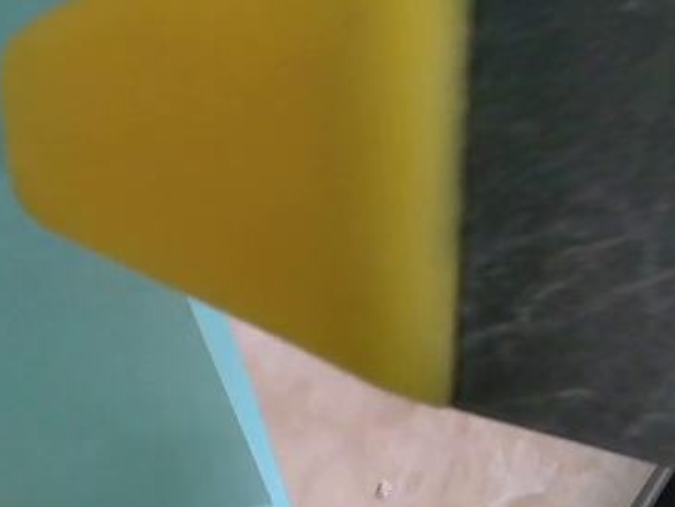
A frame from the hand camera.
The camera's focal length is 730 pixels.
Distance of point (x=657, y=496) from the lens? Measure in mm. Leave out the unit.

418

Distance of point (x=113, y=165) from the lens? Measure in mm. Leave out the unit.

60

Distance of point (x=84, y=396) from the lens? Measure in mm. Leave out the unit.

89

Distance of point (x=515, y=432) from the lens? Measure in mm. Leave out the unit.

291

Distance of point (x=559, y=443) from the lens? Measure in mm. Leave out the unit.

323

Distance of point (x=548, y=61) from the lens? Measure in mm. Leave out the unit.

37

